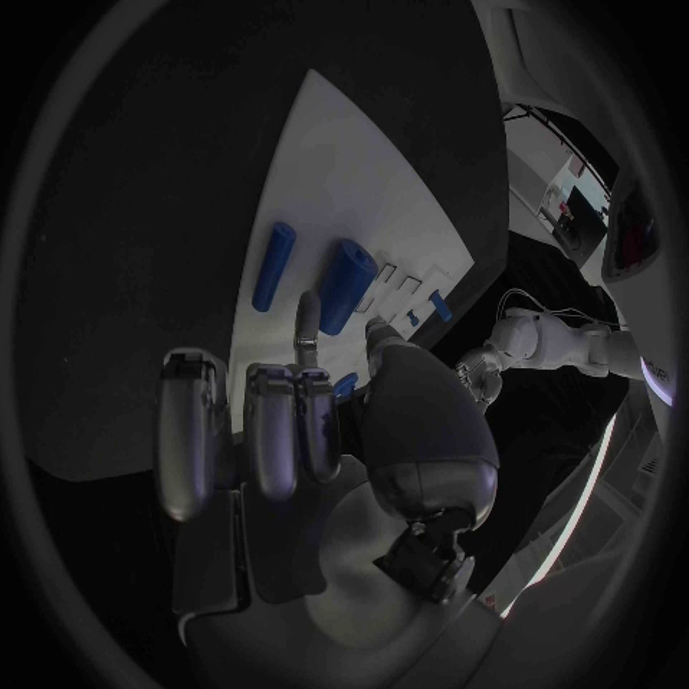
**Estimate how far the spot at [309, 272] lies from the cylinder near [343, 285] in the physical scene.**
0.03m

**Is distance camera to the cylinder near [343, 285] smaller than 0.32m?
A: No B: Yes**
B

**Estimate the camera's range to the spot at [509, 406].
A: 0.57m B: 1.19m C: 0.39m D: 0.82m**
D

**What's the depth to the spot at [232, 370]?
A: 0.17m B: 0.07m C: 0.04m D: 0.11m**
A

